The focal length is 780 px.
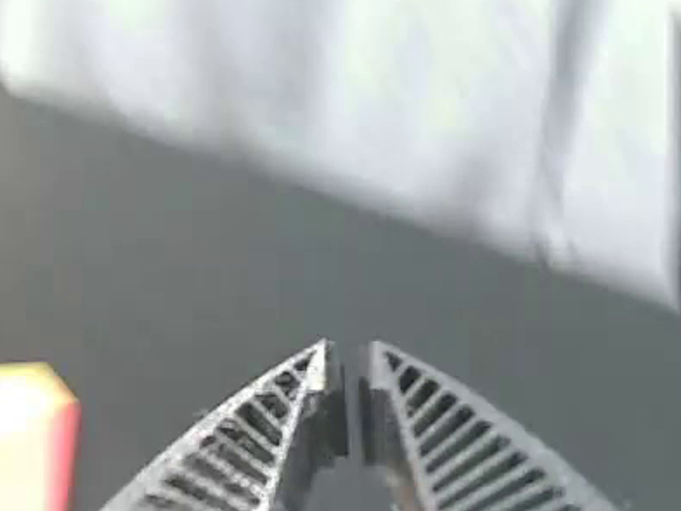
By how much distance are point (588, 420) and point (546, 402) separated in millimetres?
20

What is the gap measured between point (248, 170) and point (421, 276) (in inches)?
6.22

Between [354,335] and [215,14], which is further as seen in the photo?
[215,14]

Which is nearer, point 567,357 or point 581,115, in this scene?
point 567,357

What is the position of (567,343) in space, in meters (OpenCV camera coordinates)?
(0.117, 0.046, 0.399)

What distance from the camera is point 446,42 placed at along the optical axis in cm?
50.9

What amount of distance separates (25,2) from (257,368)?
15.28 inches

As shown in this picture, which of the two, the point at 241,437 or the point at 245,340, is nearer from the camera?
the point at 241,437

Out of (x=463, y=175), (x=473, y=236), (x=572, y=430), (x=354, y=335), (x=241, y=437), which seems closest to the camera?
(x=241, y=437)

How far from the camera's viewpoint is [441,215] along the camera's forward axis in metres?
0.508

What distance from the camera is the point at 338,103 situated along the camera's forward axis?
54.9 cm

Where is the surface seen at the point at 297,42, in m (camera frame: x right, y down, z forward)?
(-0.029, -0.146, 0.542)

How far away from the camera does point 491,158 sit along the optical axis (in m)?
0.531

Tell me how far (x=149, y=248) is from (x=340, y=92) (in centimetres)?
18.6

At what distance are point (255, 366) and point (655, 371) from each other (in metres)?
0.199

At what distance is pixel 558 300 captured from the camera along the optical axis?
0.434 m

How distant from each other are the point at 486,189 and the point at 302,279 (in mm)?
178

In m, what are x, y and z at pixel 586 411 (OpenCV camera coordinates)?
(0.113, 0.072, 0.354)

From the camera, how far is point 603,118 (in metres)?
0.497

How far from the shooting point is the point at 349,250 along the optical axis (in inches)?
17.94

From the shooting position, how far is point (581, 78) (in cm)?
49.2

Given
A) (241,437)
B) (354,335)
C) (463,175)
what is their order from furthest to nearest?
1. (463,175)
2. (354,335)
3. (241,437)

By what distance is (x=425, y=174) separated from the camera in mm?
550
